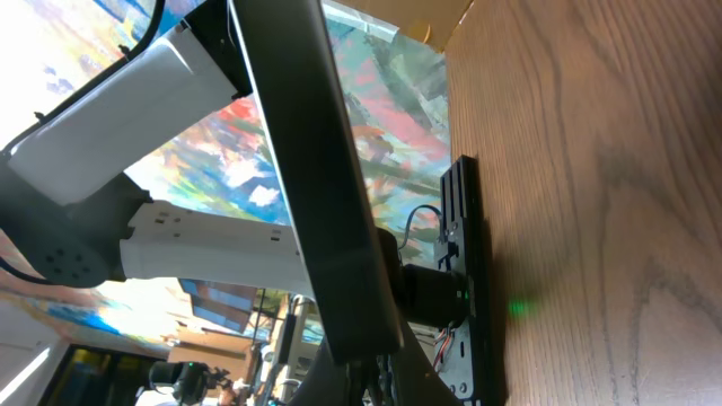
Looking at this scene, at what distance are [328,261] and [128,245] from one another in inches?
12.29

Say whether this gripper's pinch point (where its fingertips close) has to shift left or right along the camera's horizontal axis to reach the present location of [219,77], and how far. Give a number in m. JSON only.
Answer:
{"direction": "left", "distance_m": 0.091}

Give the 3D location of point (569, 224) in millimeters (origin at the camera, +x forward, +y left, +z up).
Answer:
(320, -186, -21)

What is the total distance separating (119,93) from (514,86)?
0.429 metres

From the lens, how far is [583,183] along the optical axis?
0.317m

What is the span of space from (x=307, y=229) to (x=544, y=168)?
1.212 feet

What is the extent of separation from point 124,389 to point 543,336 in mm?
4811

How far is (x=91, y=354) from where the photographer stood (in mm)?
3946

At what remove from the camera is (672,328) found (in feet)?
0.727

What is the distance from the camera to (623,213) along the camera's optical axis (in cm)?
27.3

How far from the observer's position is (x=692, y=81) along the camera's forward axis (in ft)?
0.820

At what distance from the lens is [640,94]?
28.6cm

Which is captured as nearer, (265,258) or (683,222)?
(683,222)

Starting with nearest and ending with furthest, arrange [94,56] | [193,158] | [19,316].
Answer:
[94,56], [193,158], [19,316]

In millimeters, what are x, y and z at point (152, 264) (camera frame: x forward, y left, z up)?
(319, 179, -55)

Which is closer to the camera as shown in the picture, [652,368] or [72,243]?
[652,368]

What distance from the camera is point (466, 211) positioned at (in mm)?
457

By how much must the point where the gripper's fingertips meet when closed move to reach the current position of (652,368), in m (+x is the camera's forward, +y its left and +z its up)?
(0.131, -0.184, -0.069)

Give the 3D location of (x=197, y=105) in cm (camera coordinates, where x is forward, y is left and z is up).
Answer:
(25.0, 10.9, 6.6)

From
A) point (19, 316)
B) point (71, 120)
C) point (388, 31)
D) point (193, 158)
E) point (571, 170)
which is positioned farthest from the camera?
point (19, 316)

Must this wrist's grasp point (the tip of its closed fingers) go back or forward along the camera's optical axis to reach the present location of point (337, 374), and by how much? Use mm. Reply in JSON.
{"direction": "back", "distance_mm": 29}

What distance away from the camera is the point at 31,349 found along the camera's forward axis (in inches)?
139.24

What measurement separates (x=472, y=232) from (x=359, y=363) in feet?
1.288

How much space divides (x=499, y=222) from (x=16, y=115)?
1.467 metres

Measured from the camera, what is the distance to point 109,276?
1.016ft

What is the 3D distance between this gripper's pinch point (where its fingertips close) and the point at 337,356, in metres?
0.030

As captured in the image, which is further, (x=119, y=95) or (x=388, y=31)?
(x=388, y=31)
